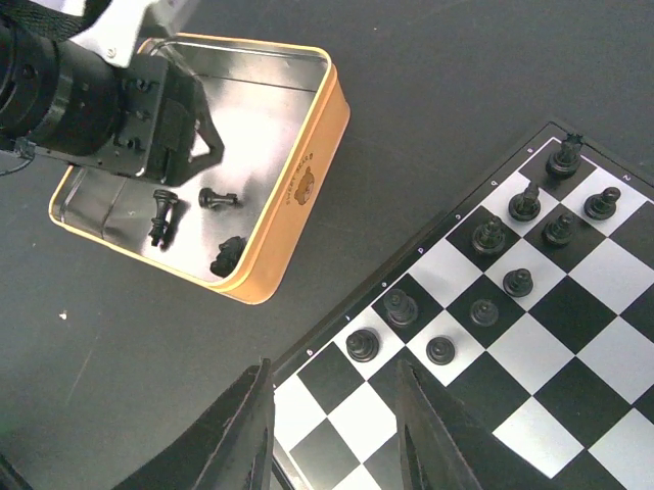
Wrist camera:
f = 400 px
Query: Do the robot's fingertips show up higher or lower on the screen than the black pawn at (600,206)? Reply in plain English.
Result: In the image, the robot's fingertips appear lower than the black pawn at (600,206).
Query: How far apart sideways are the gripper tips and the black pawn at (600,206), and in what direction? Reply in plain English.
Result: The sideways correction needed to align the end effector with the black pawn at (600,206) is 15.0 cm right.
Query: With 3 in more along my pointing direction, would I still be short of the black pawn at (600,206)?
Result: yes
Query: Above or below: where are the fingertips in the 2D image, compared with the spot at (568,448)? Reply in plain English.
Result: The fingertips appear above the spot at (568,448) in the 2D image.
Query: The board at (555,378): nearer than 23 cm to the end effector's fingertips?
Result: yes
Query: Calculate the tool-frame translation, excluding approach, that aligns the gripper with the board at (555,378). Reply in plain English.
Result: The sideways and vertical offset from the gripper's axis to the board at (555,378) is 11.8 cm right and 8.2 cm down.
